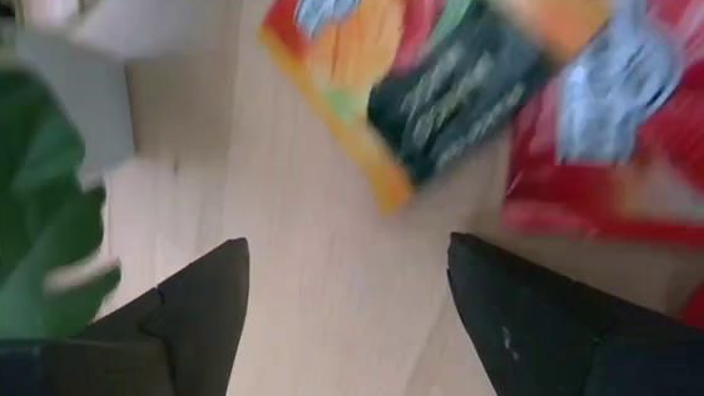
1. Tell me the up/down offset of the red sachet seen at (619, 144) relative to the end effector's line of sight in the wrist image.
1.3 inches up
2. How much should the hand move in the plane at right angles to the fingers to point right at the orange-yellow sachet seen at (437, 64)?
0.9 inches right; 1.8 inches up
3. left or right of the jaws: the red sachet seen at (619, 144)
right
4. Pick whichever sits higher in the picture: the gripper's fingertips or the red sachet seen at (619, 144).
the red sachet seen at (619, 144)
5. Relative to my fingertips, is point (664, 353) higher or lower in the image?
lower
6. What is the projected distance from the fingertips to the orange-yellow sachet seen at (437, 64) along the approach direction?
0.3 inches
